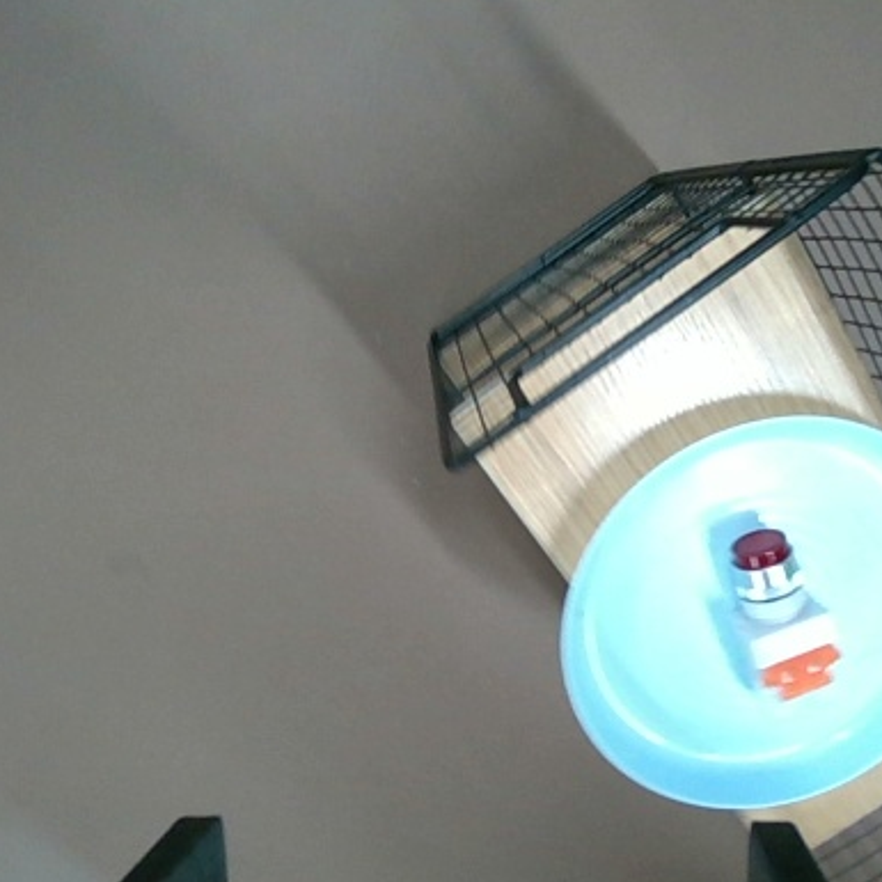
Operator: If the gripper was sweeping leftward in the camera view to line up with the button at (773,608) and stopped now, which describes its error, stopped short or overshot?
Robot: overshot
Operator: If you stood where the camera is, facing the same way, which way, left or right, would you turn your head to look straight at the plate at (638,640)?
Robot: right
